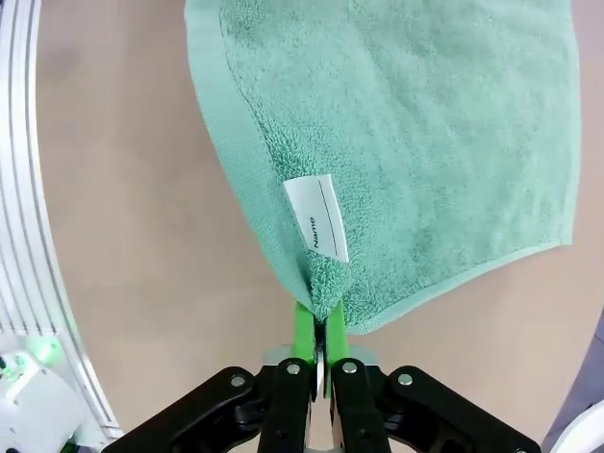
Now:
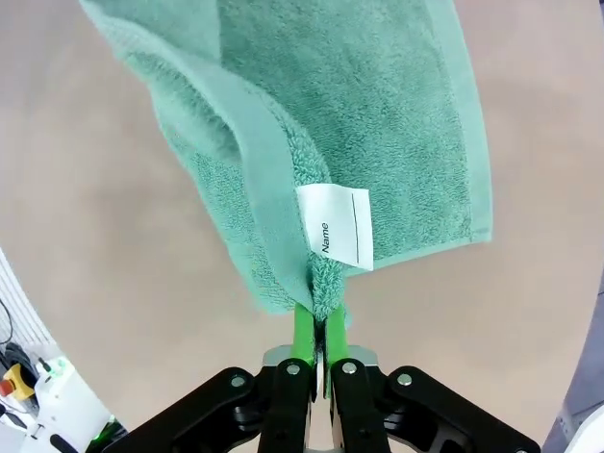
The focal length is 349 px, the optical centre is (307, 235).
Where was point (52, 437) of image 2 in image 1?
[8, 451]
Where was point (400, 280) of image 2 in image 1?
[514, 270]
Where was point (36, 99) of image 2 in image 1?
out of view
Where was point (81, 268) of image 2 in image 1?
[192, 214]
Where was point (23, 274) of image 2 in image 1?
[67, 211]
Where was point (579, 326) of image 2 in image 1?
[591, 330]
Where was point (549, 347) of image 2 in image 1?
[573, 346]
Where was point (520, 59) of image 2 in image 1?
[598, 127]
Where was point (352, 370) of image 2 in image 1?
on the gripper
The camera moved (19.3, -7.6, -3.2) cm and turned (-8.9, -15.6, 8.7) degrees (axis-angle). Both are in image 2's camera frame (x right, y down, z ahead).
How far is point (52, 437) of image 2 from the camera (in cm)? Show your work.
Same point in image 1: (8, 451)
Lens distortion: too large to triangulate
Depth by eye: about 40.1 cm
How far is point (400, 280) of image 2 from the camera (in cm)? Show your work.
Same point in image 1: (514, 270)
Lens distortion: too large to triangulate
Depth by eye: about 25.5 cm
